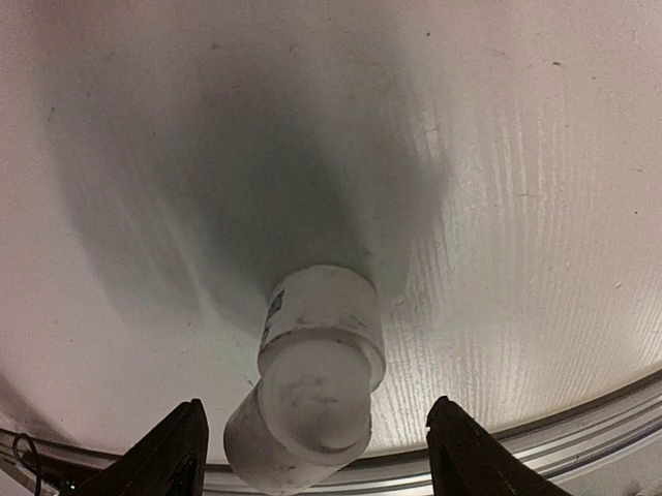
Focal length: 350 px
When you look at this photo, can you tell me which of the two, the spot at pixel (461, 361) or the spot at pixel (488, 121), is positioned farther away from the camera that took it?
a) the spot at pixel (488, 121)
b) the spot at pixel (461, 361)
b
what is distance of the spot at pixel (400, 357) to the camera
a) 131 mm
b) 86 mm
a
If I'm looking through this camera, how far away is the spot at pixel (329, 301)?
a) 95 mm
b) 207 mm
a
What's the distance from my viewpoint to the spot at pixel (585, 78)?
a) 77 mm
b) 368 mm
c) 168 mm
a
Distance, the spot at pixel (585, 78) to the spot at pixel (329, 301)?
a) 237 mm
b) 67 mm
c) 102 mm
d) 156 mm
c
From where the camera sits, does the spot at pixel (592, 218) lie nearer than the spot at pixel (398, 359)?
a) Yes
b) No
a
